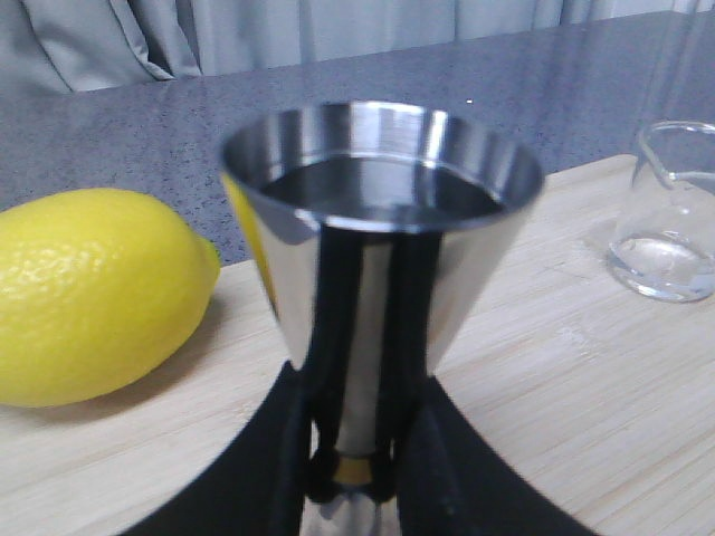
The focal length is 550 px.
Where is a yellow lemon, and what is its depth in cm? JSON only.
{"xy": [89, 292], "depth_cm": 15.5}
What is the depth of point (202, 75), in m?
0.52
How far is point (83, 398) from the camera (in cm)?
16.9
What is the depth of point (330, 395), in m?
0.08
